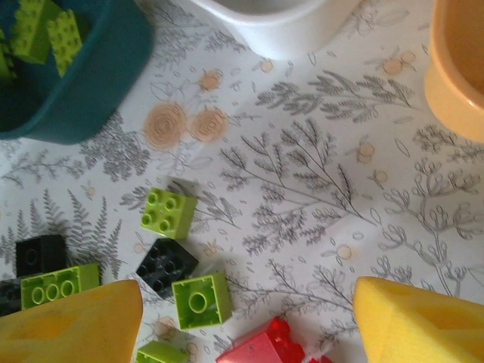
- If every pixel's y were replaced by height minus y, which side would the dark teal plastic tray @ x=46, y=107 land on, right or left?
[A] left
[B] right
- A
- Would turning the camera left swing it away from or toward the dark teal plastic tray @ x=46, y=107?
[A] toward
[B] away from
- A
